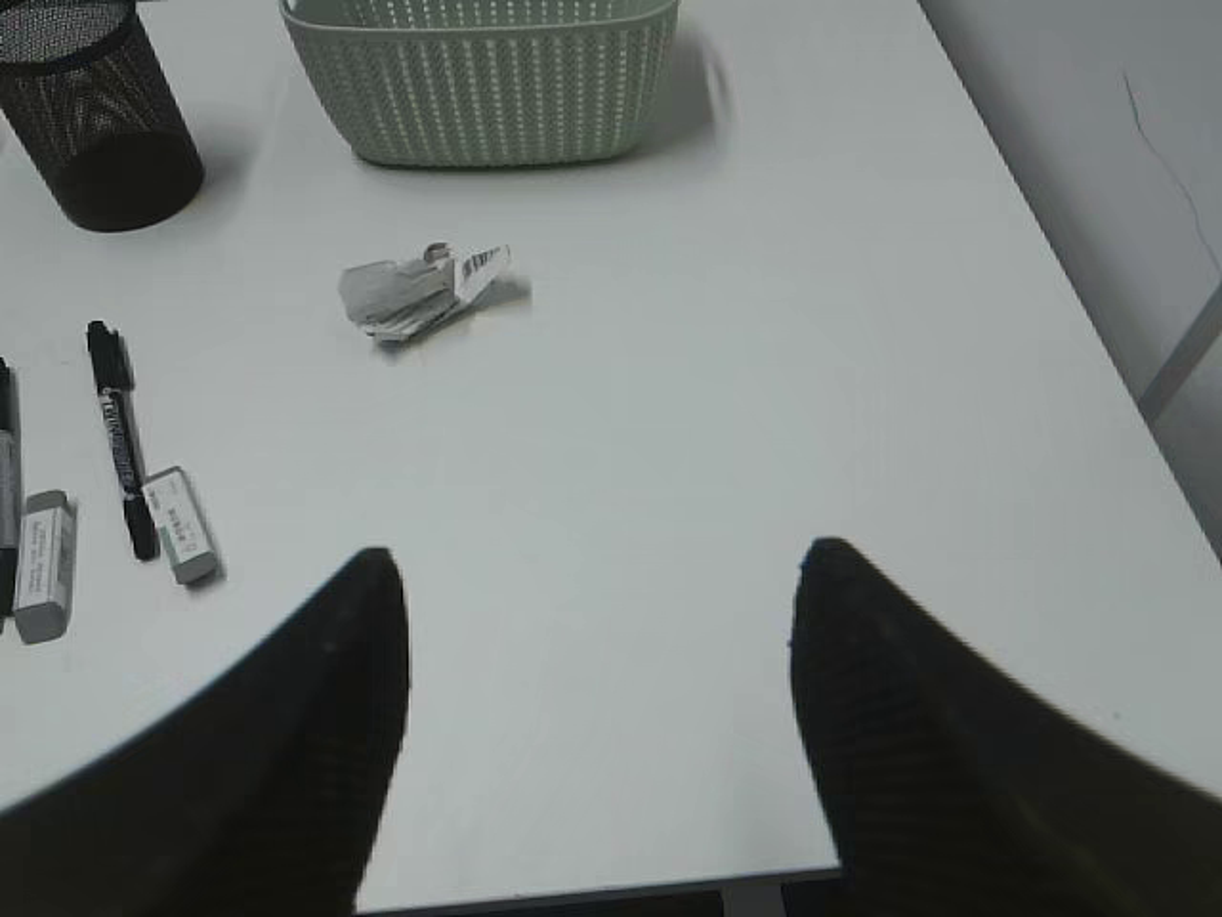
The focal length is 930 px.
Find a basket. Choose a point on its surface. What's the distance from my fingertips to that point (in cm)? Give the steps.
Where the fingertips would meet: at (604, 621), depth ≈ 12.1 cm
Basket: at (480, 79), depth ≈ 44.1 cm
Forward = object depth − fingertip depth = 44.1 − 12.1 = 32.0 cm
Right of the fingertips ≈ -6.1 cm
Down from the fingertips ≈ -18.7 cm
Distance = √(forward² + right² + down²) = √(32.0² + (-6.1)² + (-18.7)²) = 37.6 cm
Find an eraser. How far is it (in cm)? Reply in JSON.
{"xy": [182, 526], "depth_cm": 36.1}
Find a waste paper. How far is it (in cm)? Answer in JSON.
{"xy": [422, 291], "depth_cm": 42.4}
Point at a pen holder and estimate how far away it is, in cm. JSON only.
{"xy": [96, 115], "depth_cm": 42.8}
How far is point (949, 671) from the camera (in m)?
0.087
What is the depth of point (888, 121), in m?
0.524
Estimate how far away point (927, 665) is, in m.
0.088
